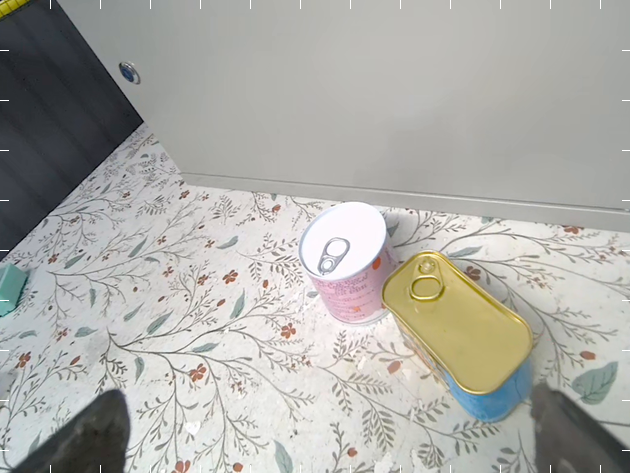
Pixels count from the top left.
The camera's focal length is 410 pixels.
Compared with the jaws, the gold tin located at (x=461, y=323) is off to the right.
